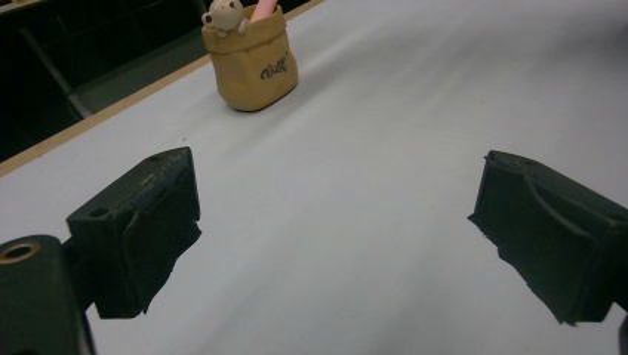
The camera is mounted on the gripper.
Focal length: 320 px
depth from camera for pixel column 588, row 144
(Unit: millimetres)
202 mm

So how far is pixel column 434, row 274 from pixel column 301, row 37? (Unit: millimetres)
398 mm

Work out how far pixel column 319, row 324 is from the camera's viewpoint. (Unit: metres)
0.150 m

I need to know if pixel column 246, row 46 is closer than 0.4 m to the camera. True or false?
True

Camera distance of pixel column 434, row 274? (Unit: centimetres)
15.7 cm

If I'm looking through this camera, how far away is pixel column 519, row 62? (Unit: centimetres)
29.2 cm

